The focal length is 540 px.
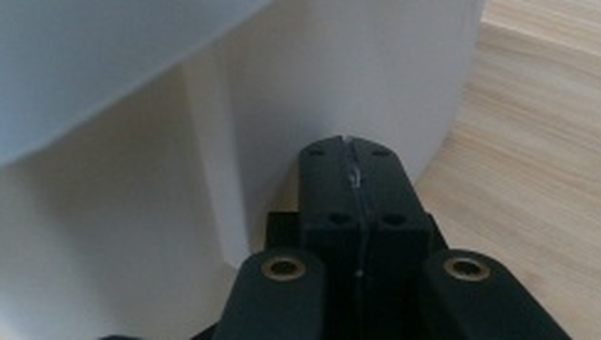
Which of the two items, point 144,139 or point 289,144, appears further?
point 289,144

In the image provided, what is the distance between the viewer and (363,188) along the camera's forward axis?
89 millimetres

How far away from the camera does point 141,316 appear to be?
0.090 meters

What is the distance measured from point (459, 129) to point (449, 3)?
0.074m

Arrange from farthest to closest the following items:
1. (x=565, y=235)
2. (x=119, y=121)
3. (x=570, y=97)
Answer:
(x=570, y=97), (x=565, y=235), (x=119, y=121)

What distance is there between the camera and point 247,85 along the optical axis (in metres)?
0.081

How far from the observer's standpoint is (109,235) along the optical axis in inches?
3.02

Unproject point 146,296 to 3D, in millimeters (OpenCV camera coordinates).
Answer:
(-26, 21, 89)

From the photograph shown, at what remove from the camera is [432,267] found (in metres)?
0.073

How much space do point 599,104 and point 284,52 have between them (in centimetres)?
18.2

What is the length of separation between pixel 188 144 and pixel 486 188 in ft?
0.451

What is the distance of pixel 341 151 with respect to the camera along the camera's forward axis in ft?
0.336

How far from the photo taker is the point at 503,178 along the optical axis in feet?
0.630

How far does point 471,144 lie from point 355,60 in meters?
0.115

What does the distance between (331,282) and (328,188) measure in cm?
1.6

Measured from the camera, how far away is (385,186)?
3.50 inches

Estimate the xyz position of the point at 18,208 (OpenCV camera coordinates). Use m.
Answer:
(-0.035, 0.005, 0.066)

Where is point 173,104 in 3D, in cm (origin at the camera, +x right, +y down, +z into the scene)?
(-1.8, -0.9, 7.4)

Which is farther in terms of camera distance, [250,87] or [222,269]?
[222,269]

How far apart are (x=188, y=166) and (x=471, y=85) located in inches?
6.99

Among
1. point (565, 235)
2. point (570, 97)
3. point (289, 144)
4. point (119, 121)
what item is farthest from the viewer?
point (570, 97)

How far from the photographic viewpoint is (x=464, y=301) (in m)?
0.066
